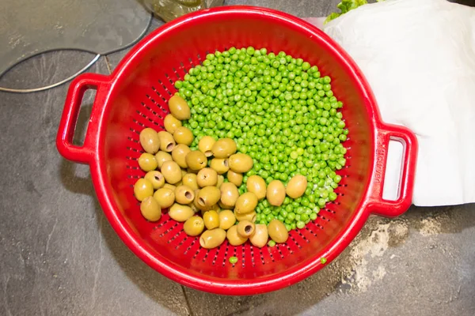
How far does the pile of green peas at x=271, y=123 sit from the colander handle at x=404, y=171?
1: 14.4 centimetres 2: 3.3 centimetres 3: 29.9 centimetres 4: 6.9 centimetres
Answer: 1
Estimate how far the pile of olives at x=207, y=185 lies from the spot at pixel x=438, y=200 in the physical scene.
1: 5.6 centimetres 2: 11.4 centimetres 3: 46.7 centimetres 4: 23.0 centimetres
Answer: 4
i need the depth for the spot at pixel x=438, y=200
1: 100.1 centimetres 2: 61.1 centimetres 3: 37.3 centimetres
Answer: 2
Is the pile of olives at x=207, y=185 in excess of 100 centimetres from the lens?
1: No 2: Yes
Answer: 1
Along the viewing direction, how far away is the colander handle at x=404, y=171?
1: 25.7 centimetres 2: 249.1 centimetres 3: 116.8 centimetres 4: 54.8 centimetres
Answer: 4
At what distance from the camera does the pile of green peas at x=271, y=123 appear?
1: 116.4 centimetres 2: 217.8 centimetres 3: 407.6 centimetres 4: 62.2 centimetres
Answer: 4
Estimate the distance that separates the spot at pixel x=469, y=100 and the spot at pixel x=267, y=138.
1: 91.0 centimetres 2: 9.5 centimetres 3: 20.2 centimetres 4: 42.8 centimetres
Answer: 3
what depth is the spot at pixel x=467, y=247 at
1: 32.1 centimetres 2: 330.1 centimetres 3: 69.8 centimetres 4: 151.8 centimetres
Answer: 3
